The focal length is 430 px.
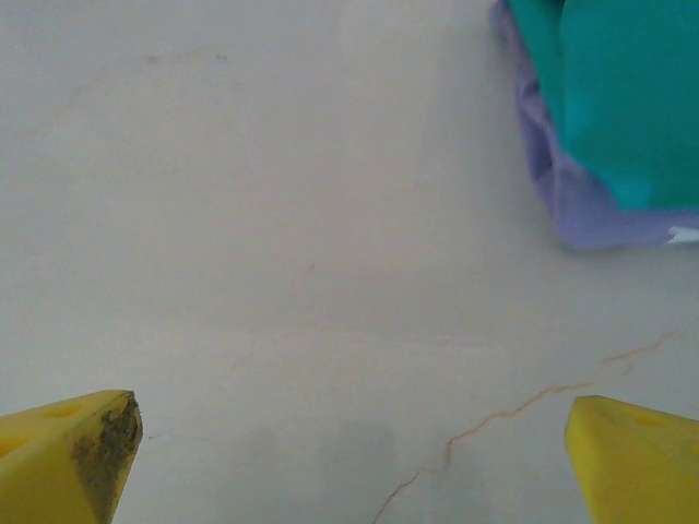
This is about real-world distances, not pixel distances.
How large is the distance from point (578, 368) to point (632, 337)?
0.028 metres

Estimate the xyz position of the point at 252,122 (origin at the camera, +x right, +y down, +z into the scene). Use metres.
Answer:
(-0.050, -0.074, 0.226)

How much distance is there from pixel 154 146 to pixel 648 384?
25.1 cm

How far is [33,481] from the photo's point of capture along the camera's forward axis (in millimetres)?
65

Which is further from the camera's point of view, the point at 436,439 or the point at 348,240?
the point at 348,240

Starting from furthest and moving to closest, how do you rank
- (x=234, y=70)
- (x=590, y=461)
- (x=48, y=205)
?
1. (x=234, y=70)
2. (x=48, y=205)
3. (x=590, y=461)

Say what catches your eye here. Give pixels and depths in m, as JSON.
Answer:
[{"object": "lavender shirt", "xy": [579, 224], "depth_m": 0.172}]

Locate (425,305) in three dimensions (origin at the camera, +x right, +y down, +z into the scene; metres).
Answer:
(0.034, 0.018, 0.185)

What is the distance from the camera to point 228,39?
0.252 metres

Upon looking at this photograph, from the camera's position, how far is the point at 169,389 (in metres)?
0.172

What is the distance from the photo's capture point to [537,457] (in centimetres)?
16.0

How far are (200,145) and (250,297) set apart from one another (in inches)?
3.52

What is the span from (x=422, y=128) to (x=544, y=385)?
0.447 feet

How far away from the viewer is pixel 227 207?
0.674 feet

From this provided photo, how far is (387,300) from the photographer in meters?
0.186

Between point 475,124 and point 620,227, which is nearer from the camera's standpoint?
point 620,227

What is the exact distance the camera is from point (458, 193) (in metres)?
0.207

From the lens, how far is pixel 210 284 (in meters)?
0.190
